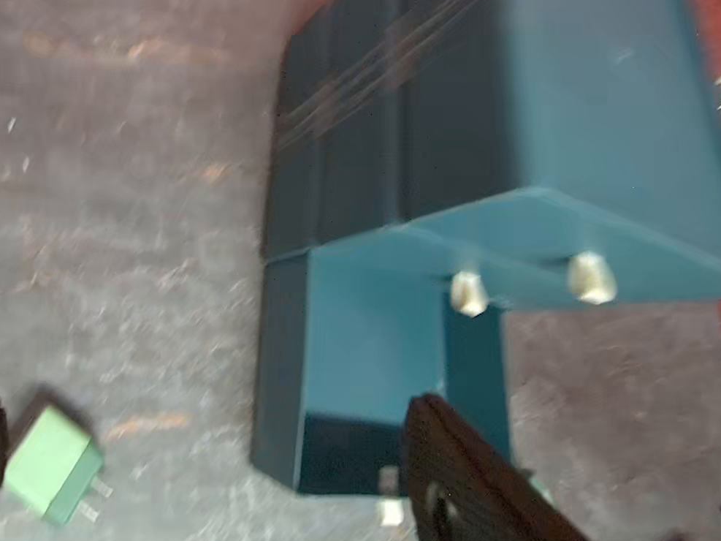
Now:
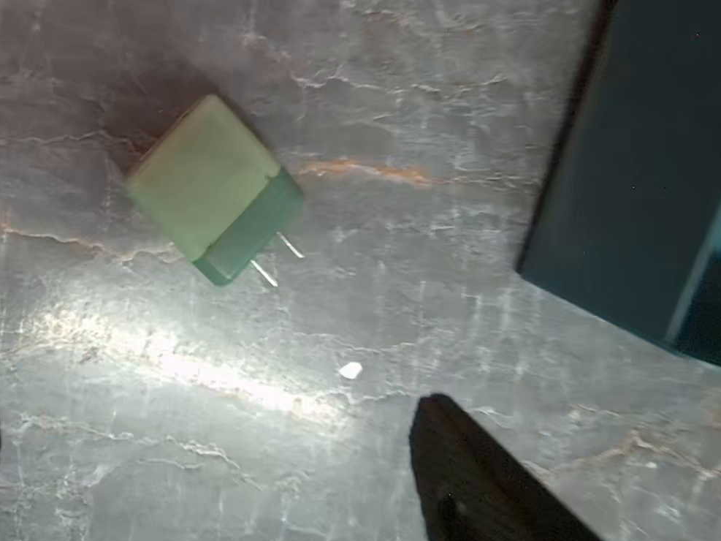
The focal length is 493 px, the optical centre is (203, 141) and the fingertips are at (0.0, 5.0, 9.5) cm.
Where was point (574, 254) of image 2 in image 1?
[267, 446]
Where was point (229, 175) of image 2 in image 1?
[60, 452]
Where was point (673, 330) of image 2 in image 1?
[297, 482]
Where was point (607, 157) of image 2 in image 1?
[271, 384]
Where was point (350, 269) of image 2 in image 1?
[147, 493]
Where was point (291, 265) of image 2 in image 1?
[109, 501]
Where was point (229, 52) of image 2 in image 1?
[58, 371]
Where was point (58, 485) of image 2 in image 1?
out of view
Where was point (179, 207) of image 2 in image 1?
[31, 481]
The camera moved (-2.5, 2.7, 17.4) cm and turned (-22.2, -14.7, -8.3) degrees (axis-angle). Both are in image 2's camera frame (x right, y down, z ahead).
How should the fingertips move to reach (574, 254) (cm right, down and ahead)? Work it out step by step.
Same point in image 1: (267, 446)
Lens distortion: small
Without the rotation = (267, 446) rotated by (22.2, 14.7, 8.3) degrees = (355, 247)
Parallax in x = 355 - 574 = -219 px
Pixels from centre = 355 - 203 = 152 px
Depth = (focal length * move right - pixels from centre * move ahead) / parallax = (493 * (-2.5) - 152 * 17.4) / (-219) = (-1232.5 - 2644.8) / (-219) = -3877.3 / (-219) = 17.7 cm
Right of the camera: about 13.4 cm
Down from the camera: about 3.8 cm
From the fingertips = (right, down, depth) - fingertips = (13.4, 3.8, 17.7) - (0.0, 5.0, 9.5) = (13.4, -1.2, 8.2) cm
Between the fingers? no
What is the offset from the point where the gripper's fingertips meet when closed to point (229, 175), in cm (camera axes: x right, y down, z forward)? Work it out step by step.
Same point in image 1: (60, 452)
Lens distortion: small
Without the rotation = (60, 452) rotated by (22.2, 14.7, 8.3) degrees = (178, 210)
Parallax in x = 178 - 229 = -51 px
Pixels from centre = 178 - 203 = -25 px
Depth = (focal length * move right - pixels from centre * move ahead) / parallax = (493 * (-2.5) - (-25) * 17.4) / (-51) = (-1232.5 - (-435)) / (-51) = -797.5 / (-51) = 15.6 cm
Right of the camera = (x - centre x) * depth / focal length = (229 - 203) * 15.6 / 493 = 0.8 cm
Down from the camera = (y - centre y) * depth / focal length = (175 - 141) * 15.6 / 493 = 1.1 cm
From the fingertips = (right, down, depth) - fingertips = (0.8, 1.1, 15.6) - (0.0, 5.0, 9.5) = (0.8, -3.9, 6.1) cm
Between the fingers? no
